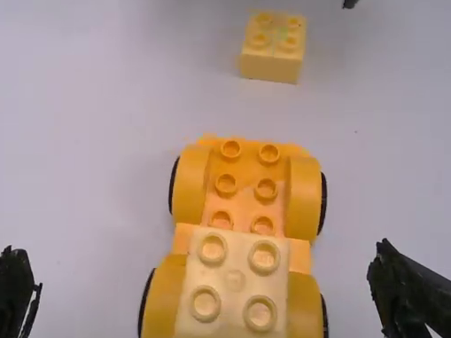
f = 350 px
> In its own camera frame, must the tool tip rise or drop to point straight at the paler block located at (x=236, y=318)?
Down
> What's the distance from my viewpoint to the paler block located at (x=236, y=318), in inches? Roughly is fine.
4in
